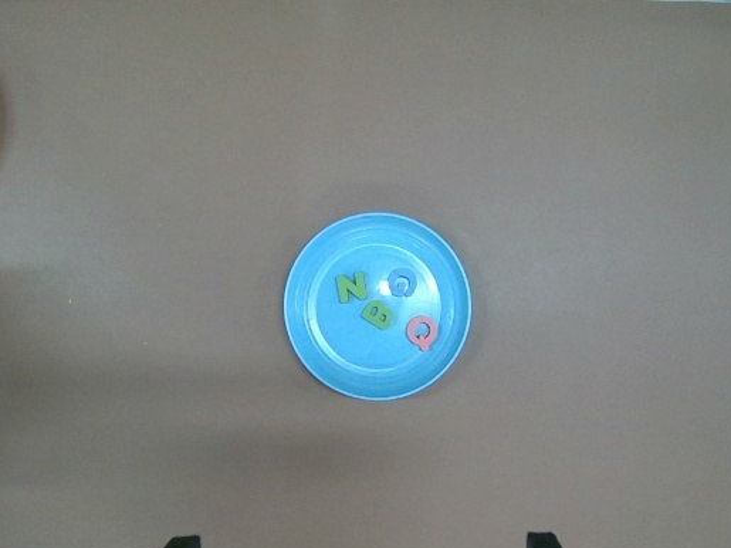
Is the gripper more to the left than the blue plate seen at (x=328, y=355) is? Return a boolean.

false

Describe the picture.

A blue plate holding a few small colored foam-like letters sits on a plain brownish surface, with dark gripper tips at the bottom edge.

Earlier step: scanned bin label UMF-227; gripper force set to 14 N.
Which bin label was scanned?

The scanned bin label was UMF-227.

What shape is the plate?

The plate is round.

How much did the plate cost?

Can't tell from the photo.

